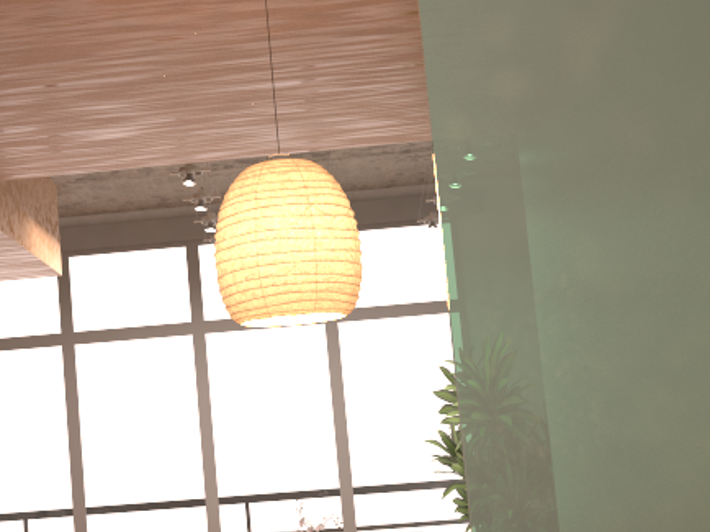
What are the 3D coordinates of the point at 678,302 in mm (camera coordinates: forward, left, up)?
(1351, -290, -33)

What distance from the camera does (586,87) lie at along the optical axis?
1.37 m

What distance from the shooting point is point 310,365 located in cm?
1105

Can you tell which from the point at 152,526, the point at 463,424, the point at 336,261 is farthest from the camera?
the point at 152,526

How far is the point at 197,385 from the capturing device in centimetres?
1100

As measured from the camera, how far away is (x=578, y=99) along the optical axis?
1.37 metres

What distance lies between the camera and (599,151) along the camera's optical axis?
1367 millimetres

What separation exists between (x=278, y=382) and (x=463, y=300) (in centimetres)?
974

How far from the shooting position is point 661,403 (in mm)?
1338

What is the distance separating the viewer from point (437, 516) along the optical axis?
10926 millimetres

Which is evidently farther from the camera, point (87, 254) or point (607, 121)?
point (87, 254)

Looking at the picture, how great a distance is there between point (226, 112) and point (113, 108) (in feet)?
1.60

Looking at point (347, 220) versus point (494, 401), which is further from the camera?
point (347, 220)

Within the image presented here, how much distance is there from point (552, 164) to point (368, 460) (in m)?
9.73

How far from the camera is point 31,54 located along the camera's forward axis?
479 cm

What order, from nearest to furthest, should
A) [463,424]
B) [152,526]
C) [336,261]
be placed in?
1. [463,424]
2. [336,261]
3. [152,526]

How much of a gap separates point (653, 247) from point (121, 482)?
32.5 ft

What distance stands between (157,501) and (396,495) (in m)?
1.81

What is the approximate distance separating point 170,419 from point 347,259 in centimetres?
724

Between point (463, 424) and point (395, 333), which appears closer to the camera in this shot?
point (463, 424)

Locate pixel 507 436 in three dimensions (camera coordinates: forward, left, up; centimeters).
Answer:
(133, -14, -15)

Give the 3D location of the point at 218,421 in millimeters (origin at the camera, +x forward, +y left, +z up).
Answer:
(10973, 1044, -1188)

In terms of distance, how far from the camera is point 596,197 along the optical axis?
4.47ft
